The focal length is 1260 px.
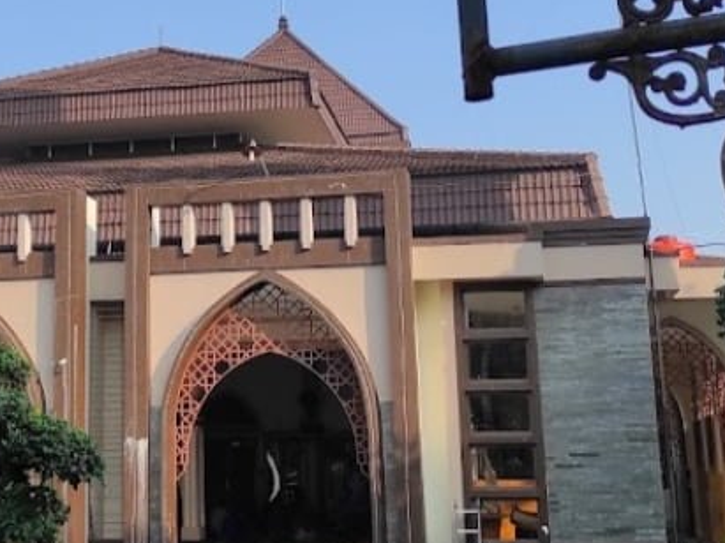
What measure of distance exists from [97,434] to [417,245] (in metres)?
4.20

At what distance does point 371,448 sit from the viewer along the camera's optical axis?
43.4 ft

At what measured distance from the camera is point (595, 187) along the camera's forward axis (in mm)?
14983

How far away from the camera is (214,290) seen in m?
13.7

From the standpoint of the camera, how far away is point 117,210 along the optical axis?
1454 centimetres

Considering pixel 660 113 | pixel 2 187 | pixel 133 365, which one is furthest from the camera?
pixel 2 187

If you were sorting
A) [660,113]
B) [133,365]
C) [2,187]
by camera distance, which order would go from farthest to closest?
[2,187]
[133,365]
[660,113]

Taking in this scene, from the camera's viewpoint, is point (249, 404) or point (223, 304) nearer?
point (223, 304)

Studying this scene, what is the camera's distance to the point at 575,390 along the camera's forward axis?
541 inches

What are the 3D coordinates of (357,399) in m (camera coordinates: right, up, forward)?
(-0.08, -1.35, 13.67)

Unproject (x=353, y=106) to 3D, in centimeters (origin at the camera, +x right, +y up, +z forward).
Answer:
(-16, 282, 2166)

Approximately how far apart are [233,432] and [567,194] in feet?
19.9

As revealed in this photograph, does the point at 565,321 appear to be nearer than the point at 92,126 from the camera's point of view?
Yes

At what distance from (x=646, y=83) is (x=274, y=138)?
14945 millimetres

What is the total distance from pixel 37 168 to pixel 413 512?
7.50 m

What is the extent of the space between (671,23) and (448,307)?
10.9m

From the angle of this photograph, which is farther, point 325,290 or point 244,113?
point 244,113

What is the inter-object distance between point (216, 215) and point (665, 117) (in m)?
10.7

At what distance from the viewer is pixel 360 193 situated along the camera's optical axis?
13648 millimetres

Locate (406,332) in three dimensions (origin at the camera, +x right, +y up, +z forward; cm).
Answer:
(43, -62, 1329)

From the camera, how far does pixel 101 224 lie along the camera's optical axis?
14464 millimetres

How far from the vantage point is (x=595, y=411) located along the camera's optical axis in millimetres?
13664

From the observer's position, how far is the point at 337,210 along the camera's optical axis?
1371 centimetres
